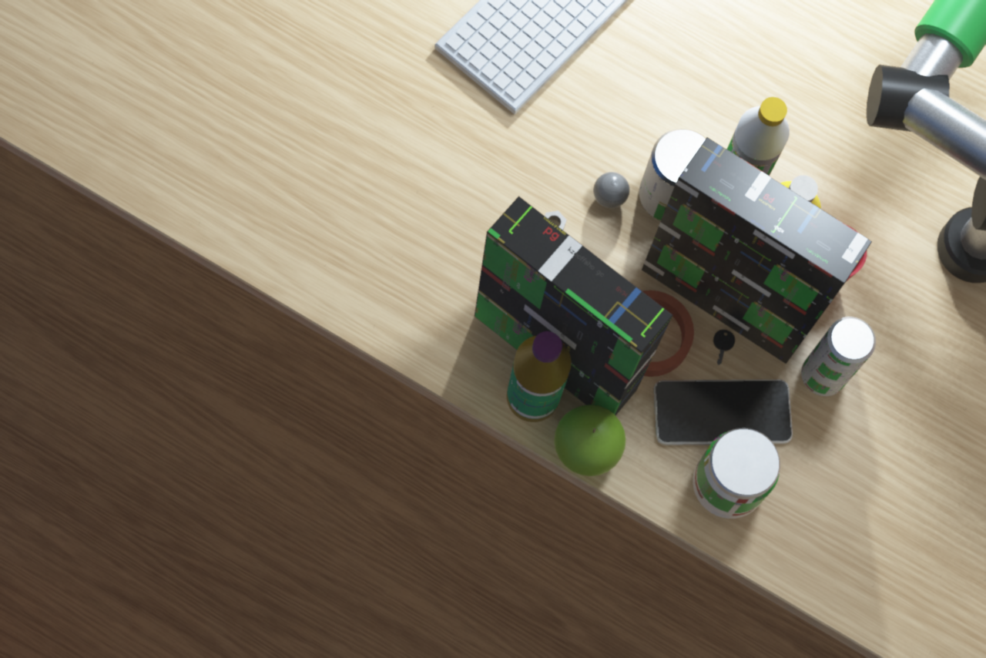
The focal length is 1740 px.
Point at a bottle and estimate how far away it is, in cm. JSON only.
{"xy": [762, 135], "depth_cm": 193.0}
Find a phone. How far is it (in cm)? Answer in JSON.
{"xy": [720, 410], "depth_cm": 196.9}
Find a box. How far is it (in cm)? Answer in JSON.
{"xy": [568, 305], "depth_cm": 175.4}
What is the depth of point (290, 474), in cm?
276.8
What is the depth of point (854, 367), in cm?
188.5
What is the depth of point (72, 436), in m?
2.767
